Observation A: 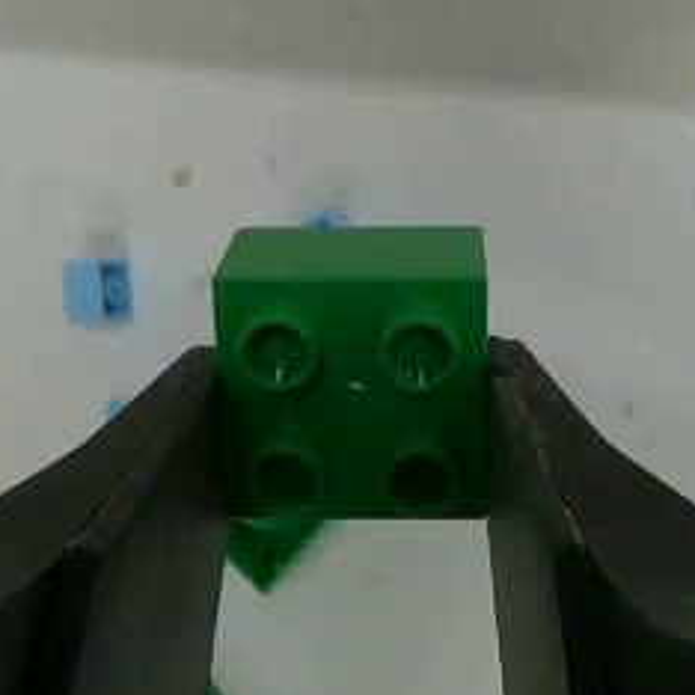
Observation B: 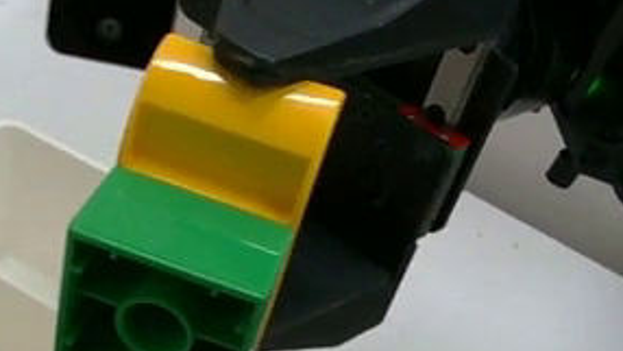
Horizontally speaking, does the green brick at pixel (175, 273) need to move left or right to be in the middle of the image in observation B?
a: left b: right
b
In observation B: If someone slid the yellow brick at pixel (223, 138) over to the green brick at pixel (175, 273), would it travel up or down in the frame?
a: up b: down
b
